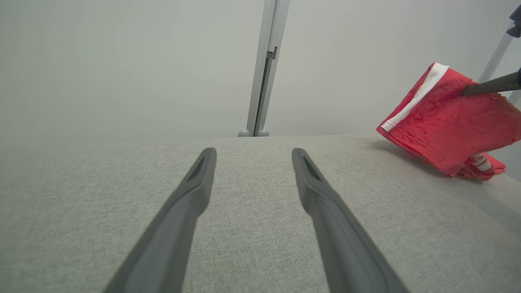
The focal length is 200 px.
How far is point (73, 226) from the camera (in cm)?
15.7
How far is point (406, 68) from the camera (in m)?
0.747
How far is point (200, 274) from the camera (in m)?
0.139
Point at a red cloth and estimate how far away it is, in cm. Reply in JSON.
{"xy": [449, 126], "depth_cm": 31.5}
